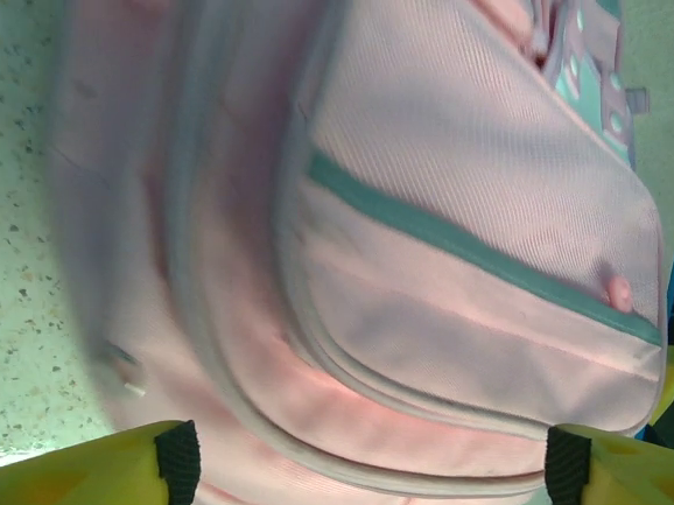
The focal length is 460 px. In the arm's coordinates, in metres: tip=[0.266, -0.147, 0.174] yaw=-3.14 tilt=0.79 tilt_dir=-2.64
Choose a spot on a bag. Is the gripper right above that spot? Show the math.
Bag: pixel (351, 152)
Spot straight below the gripper: (234, 369)
Gap right in the image ≈ 0.033 m
Gap up in the image ≈ 0.067 m
Image right, in the arm's axes = (cos(yaw), sin(yaw)) = (cos(-3.14), sin(-3.14)) = (-1.000, -0.002)
Image up, in the arm's axes = (-sin(yaw), cos(yaw)) = (0.002, -1.000)
Move = gap right · image right + gap up · image up = 0.033 · (-1.000, -0.002) + 0.067 · (0.002, -1.000) = (-0.033, -0.067) m
Target = tip + move = (0.266, -0.147) + (-0.033, -0.067) = (0.233, -0.214) m
Distance to move = √((-0.033)² + (-0.067)²) = 0.075 m
Lined up (within 0.02 m)? 0.075 ≥ 0.02, so no
